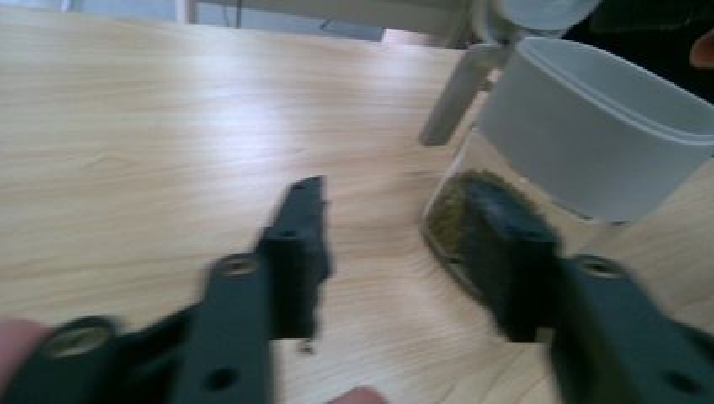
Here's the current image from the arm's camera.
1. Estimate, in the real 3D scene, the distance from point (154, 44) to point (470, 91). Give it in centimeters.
23.5 cm
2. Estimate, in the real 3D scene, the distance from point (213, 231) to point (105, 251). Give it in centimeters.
4.1 cm
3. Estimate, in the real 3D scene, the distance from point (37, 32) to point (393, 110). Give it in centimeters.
25.2 cm
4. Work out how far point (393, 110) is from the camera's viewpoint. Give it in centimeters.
29.8 cm
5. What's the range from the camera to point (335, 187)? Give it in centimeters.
21.0 cm
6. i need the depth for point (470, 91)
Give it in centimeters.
19.5 cm
